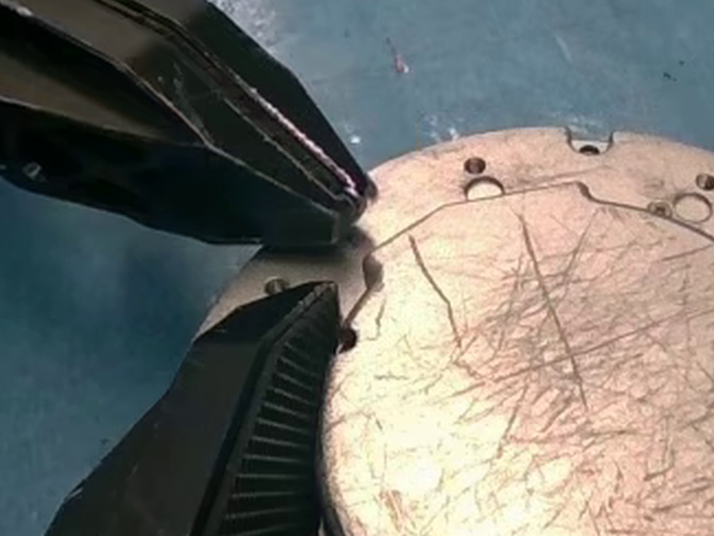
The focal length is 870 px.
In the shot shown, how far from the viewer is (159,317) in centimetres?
17.0

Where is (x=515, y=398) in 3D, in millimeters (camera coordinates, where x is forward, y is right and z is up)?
(91, 17, -14)

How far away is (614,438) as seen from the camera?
0.282 feet

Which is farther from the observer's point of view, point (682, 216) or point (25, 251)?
point (25, 251)

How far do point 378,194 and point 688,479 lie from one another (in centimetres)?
5.5

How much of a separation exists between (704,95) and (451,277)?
0.121 meters

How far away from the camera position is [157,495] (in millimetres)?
69

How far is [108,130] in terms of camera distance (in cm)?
10.4

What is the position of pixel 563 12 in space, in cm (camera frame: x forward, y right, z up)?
(21.2, 5.2, 6.5)

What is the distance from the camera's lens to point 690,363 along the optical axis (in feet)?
0.295

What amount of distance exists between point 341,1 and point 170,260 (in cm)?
8.5

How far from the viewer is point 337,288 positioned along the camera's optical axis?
0.343 ft

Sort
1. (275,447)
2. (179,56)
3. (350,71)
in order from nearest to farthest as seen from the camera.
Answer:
1. (275,447)
2. (179,56)
3. (350,71)

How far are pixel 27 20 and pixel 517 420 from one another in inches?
2.89

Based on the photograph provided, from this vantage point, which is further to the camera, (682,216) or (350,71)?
(350,71)

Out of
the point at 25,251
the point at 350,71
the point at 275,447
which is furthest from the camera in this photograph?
the point at 350,71

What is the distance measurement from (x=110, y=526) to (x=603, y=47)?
0.566 feet

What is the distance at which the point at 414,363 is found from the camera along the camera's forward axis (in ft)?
0.315

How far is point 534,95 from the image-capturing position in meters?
0.197

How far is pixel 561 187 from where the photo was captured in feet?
0.355

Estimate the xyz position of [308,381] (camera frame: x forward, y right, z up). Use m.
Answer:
(0.092, -0.005, -0.012)

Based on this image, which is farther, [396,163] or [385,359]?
[396,163]

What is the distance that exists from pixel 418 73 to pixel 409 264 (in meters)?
0.109
